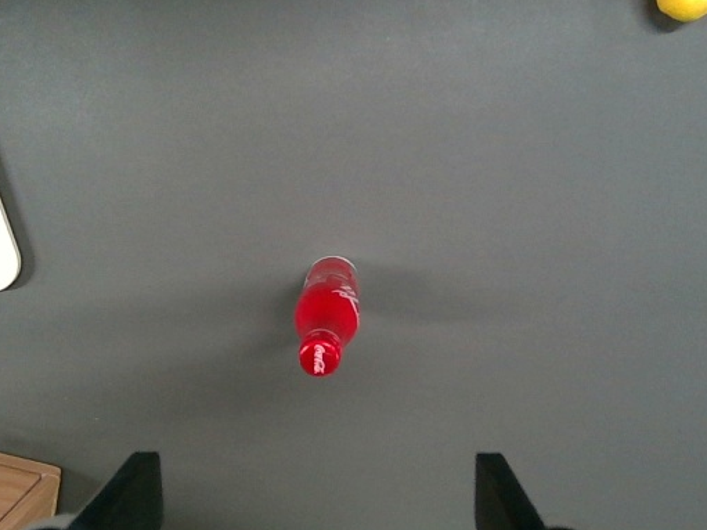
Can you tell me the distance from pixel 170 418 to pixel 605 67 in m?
0.56

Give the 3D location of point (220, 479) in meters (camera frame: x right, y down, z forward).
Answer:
(-0.151, 0.244, 0.594)

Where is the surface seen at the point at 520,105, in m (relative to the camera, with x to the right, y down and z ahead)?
(0.153, -0.146, 0.494)

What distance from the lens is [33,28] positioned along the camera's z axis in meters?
0.48

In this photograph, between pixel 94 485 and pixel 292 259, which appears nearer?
pixel 292 259

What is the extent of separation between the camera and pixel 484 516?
0.13 meters

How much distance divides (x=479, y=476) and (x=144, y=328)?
48.0 centimetres

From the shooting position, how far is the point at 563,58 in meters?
0.48

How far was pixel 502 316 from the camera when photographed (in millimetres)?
545

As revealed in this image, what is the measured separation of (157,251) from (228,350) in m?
0.12

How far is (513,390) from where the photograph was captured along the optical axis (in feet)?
1.86

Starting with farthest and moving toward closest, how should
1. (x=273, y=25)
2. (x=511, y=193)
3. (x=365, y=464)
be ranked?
(x=365, y=464), (x=511, y=193), (x=273, y=25)

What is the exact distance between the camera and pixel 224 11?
47.3 centimetres

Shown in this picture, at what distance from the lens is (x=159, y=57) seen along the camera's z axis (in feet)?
1.58

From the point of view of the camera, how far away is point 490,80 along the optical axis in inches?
19.23

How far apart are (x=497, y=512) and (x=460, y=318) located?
43.9 centimetres

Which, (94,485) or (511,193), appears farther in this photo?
(94,485)

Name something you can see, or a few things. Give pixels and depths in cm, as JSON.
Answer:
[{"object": "red bottle", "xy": [327, 310], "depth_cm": 40.1}]
